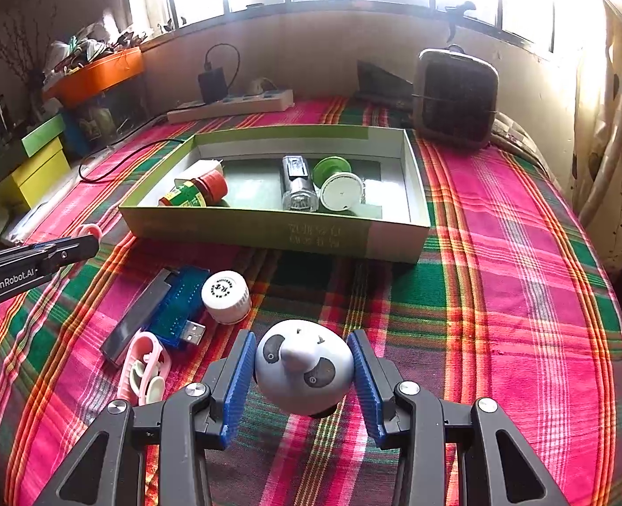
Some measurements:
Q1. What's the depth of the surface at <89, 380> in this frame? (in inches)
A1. 4.7 inches

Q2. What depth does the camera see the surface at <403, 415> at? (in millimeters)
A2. 68 millimeters

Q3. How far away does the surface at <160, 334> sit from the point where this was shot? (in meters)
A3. 0.134 meters

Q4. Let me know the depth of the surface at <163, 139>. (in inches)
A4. 15.9 inches

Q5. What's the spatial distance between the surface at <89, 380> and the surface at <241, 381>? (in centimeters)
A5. 13.1 centimeters

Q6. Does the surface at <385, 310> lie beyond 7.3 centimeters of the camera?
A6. yep

